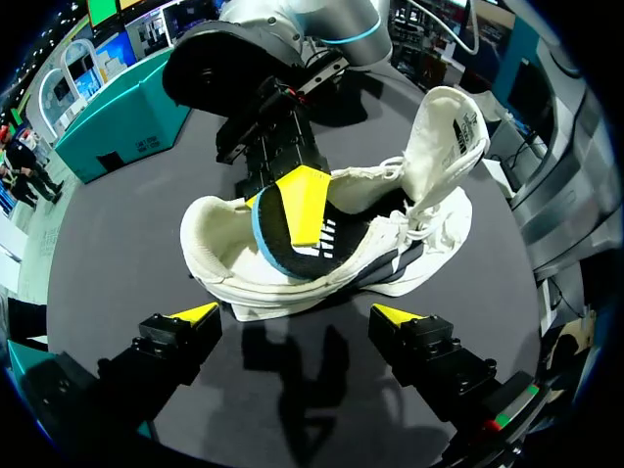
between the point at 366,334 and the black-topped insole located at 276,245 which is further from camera the point at 366,334
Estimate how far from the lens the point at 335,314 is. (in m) 0.185 m
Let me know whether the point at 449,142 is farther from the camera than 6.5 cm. yes
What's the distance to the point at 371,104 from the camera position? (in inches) 13.9 in
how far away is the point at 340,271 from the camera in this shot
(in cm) 11.4 cm
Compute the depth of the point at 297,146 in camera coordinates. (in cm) 10.1 cm
